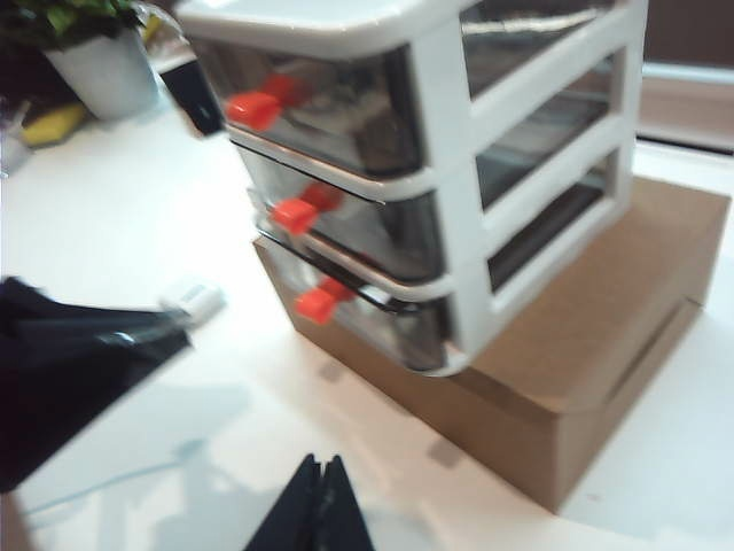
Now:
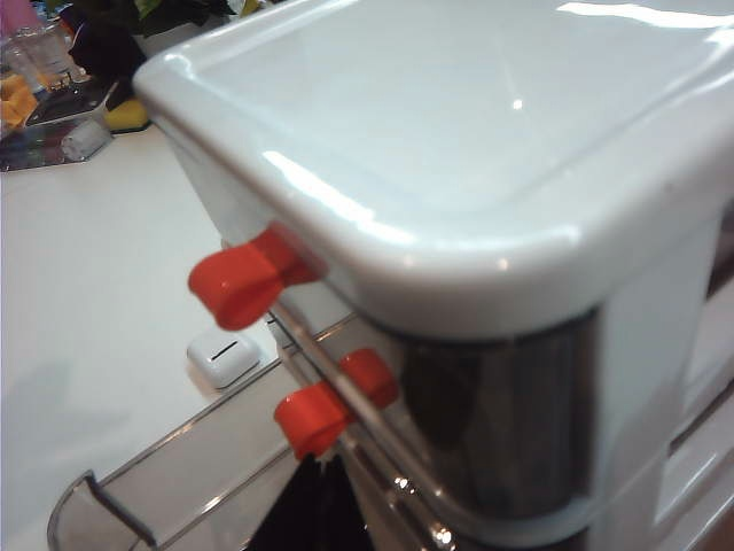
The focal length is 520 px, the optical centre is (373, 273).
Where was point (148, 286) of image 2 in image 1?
[106, 266]
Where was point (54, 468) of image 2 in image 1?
hidden
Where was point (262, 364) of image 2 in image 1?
[228, 304]
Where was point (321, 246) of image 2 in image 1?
[326, 44]
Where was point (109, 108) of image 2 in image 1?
[25, 127]
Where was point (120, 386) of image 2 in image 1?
hidden
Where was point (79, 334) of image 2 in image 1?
hidden
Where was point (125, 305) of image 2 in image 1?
[87, 285]
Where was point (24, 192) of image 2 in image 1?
out of view
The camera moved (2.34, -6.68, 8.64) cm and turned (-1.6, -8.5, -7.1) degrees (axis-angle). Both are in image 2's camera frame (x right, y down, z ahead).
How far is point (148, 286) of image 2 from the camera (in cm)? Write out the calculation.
Same point in image 1: (106, 266)
Lens distortion: small
Without the rotation = (106, 266) rotated by (1.6, 8.5, 7.1) degrees = (200, 226)
Shift in y = 226 - 286 = -60 px
Pixels from centre = 226 - 273 = -47 px
Depth = (focal length × move down - pixels from centre × move ahead) / shift = (520 × (-6.68) - (-47) × 8.64) / (-60) = (-3473.6 - (-406.08)) / (-60) = -3067.52 / (-60) = 51.1 cm
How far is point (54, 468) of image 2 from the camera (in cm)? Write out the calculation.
Same point in image 1: hidden, so can't triangulate
Depth by eye ≈ 36.6 cm
